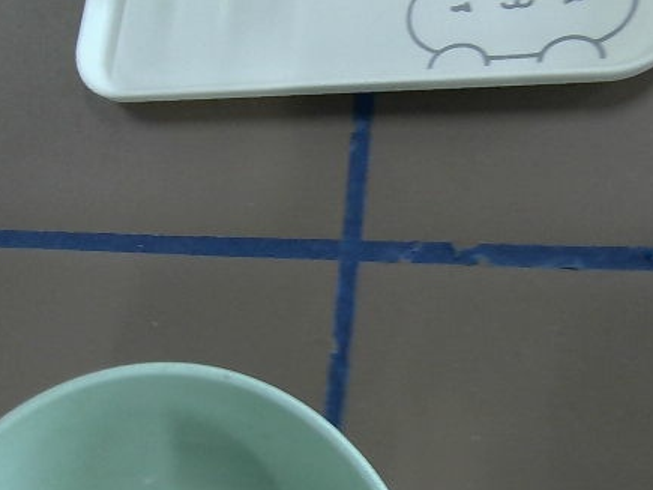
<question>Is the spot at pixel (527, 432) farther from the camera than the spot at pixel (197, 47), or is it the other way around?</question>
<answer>The spot at pixel (197, 47).</answer>
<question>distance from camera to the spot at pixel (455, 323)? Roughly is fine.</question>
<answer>About 293 mm.</answer>
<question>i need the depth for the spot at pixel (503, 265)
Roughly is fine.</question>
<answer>About 292 mm.</answer>
